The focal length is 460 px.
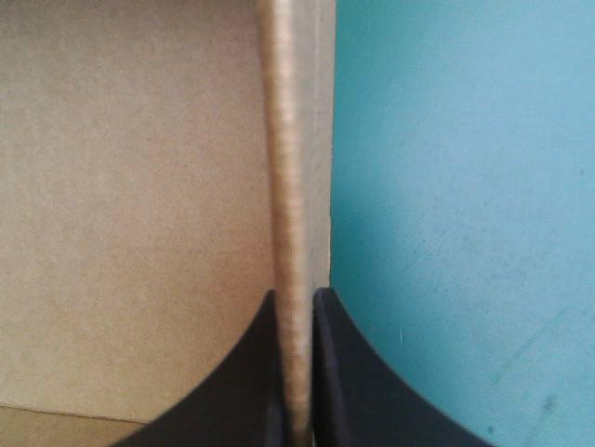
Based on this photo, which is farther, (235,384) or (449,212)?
(449,212)

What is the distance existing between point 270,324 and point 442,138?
258 millimetres

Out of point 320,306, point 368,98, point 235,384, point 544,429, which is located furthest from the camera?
point 368,98

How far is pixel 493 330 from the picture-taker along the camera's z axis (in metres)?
0.298

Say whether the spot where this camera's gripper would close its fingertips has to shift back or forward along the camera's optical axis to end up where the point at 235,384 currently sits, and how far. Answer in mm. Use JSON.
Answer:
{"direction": "back", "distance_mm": 46}

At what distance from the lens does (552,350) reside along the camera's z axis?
288 millimetres

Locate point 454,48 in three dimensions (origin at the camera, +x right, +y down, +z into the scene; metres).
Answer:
(0.111, -0.108, 0.327)

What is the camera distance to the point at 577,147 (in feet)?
0.987

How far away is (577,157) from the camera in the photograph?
30.0 cm

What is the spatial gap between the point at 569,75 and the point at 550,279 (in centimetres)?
13.5

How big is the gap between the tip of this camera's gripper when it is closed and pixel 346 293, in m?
0.205

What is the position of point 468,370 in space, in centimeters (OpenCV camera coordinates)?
(11.0, 10.8, 29.8)

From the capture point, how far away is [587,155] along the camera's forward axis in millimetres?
299

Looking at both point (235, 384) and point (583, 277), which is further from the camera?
point (583, 277)

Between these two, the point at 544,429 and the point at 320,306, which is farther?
the point at 544,429

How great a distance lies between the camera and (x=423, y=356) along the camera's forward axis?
0.305 m

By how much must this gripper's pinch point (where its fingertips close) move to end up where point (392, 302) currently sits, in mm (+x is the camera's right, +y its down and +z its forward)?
(64, 36, 192)

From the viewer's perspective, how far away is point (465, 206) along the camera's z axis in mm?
312

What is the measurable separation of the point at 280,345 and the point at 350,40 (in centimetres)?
30.0

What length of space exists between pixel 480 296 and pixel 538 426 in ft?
0.271

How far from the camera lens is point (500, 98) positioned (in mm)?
315

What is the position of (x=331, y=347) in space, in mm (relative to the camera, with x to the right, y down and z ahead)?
(7, 28, 89)

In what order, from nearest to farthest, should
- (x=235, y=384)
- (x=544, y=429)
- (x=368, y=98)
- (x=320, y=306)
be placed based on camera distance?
(x=235, y=384) < (x=320, y=306) < (x=544, y=429) < (x=368, y=98)

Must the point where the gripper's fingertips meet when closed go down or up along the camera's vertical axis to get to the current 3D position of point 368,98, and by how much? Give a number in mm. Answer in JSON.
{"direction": "up", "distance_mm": 108}

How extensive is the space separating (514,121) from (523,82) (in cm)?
2.8

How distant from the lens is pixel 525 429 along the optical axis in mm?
285

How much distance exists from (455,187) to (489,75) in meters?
0.081
